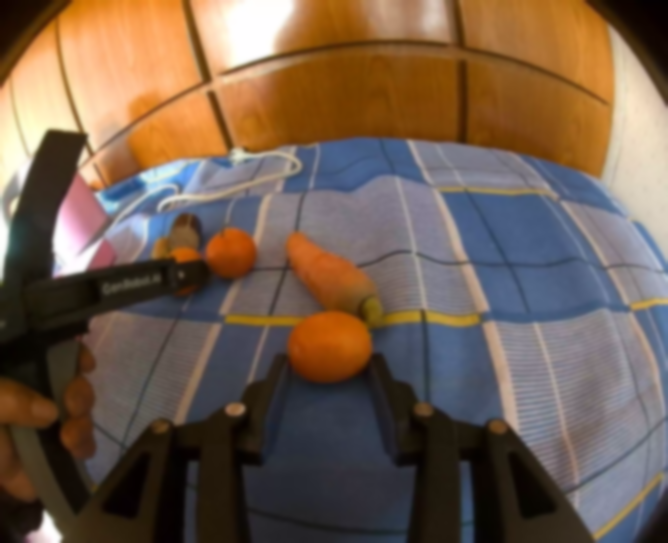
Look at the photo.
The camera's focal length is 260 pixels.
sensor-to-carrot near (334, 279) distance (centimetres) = 14
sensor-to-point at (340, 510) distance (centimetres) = 8
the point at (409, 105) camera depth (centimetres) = 30
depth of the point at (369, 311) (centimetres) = 13
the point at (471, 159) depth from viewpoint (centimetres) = 27
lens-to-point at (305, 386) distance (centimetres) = 12
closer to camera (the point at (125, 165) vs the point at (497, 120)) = point at (497, 120)
